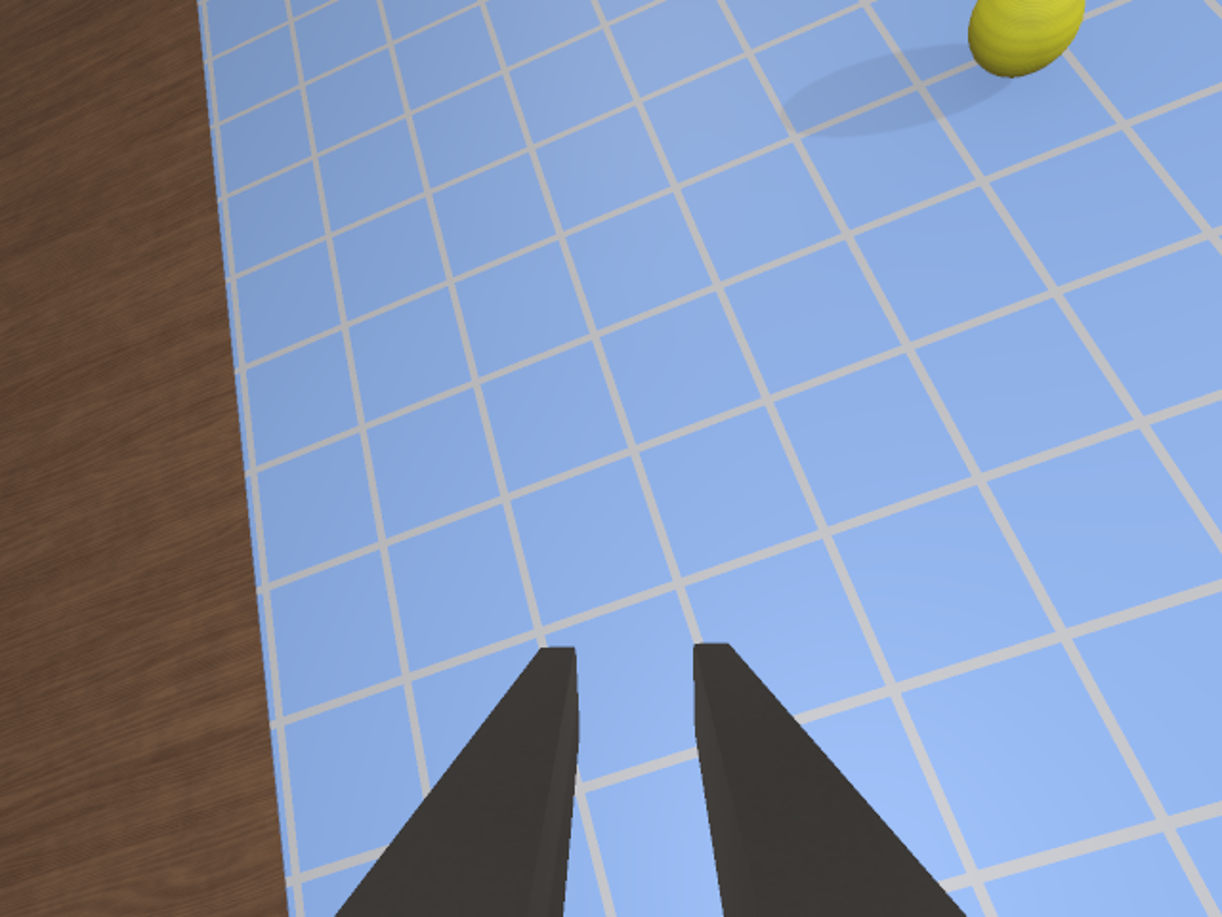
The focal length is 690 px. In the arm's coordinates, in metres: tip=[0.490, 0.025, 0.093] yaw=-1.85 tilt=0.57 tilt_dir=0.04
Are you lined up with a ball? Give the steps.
Ball: pixel (1022, 33)
Spot straight below the gripper: (705, 688)
Error right in the picture ≈ 0.115 m
Error up in the picture ≈ 0.193 m
Picture right, in the arm's axes = (cos(yaw), sin(yaw)) = (cos(-1.85), sin(-1.85)) = (-0.276, -0.961)
Picture up, in the arm's axes = (-sin(yaw), cos(yaw)) = (0.961, -0.276)
Move = error right × picture right + error up × picture up = 0.115 × (-0.276, -0.961) + 0.193 × (0.961, -0.276) = (0.154, -0.164) m
Goal = tip + move = (0.490, 0.025) + (0.154, -0.164) = (0.644, -0.139) m
Length of the move = √(0.154² + (-0.164)²) = 0.225 m
Lined up (within 0.02 m)? 0.225 ≥ 0.02, so no
